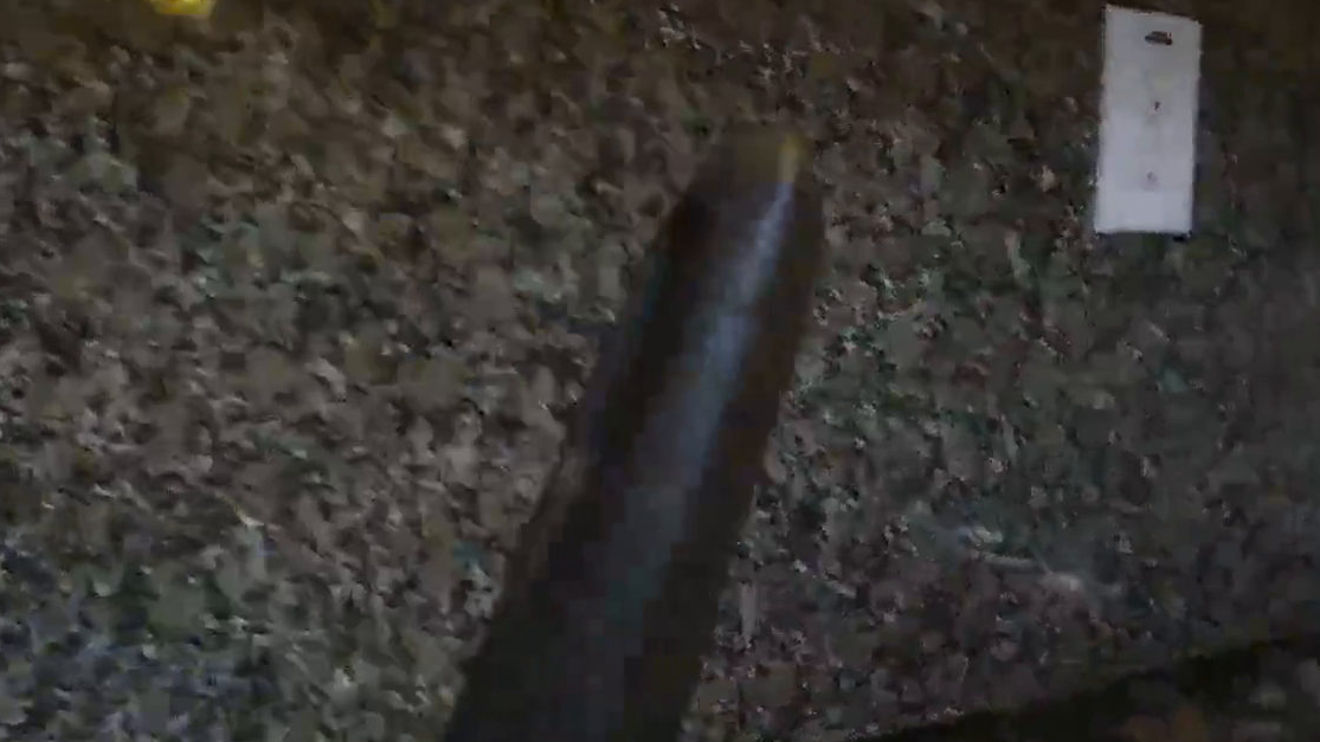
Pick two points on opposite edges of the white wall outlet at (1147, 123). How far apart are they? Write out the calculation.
Physical size ≈ 11.2 cm
Opposite edges: (1141, 231), (1154, 13)
Size in pixels = sqrt((1154 - 1141)^2 + (231 - 13)^2) = 218 px
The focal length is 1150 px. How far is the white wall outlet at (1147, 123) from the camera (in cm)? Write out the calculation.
Depth = focal length * physical size / size in pixels = 1150 * 11.2 / 218 = 59.1 cm
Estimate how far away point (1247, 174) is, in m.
0.60
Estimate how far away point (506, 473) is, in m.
0.48
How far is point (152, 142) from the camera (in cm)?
40.6
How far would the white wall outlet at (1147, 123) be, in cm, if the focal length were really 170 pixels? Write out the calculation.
Depth = focal length * physical size / size in pixels = 170 * 11.2 / 218 = 8.7 cm
